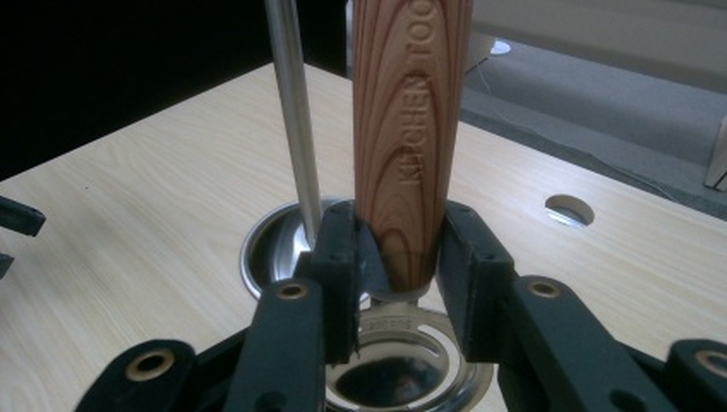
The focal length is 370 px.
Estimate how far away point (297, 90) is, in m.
0.253
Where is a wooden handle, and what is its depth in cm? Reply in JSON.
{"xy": [410, 31], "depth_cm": 7.4}
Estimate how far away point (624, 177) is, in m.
1.421
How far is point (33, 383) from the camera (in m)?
0.282
